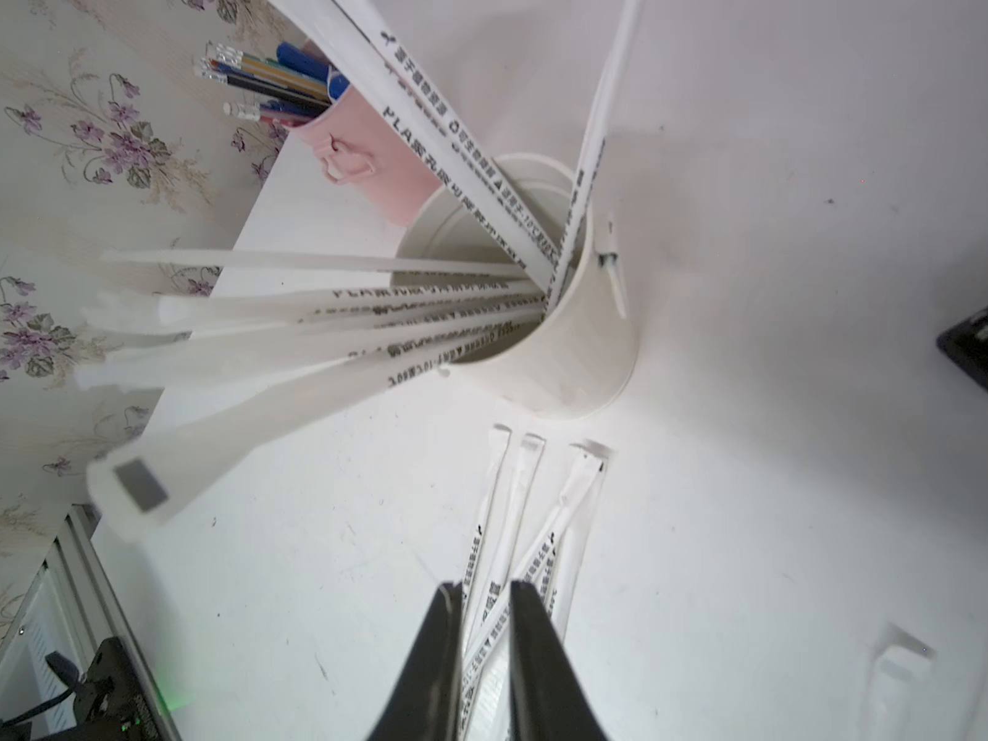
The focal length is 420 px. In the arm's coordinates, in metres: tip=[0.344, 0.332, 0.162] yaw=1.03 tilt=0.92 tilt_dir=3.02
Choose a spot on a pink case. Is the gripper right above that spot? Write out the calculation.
Pink case: at (355, 142)
Where the gripper would land: (613, 564)
Error right in the image ≈ -0.131 m
Error up in the image ≈ 0.251 m
Image right, in the arm's axes = (cos(yaw), sin(yaw)) = (cos(1.03), sin(1.03)) = (0.515, 0.857)
Image up, in the arm's axes = (-sin(yaw), cos(yaw)) = (-0.857, 0.515)
Move = error right * image right + error up * image up = -0.131 * (0.515, 0.857) + 0.251 * (-0.857, 0.515) = (-0.283, 0.017) m
Goal = tip + move = (0.344, 0.332) + (-0.283, 0.017) = (0.061, 0.349) m
Distance to move = sqrt((-0.283)^2 + 0.017^2) = 0.284 m
Lined up (within 0.02 m)? 0.284 >= 0.02, so no
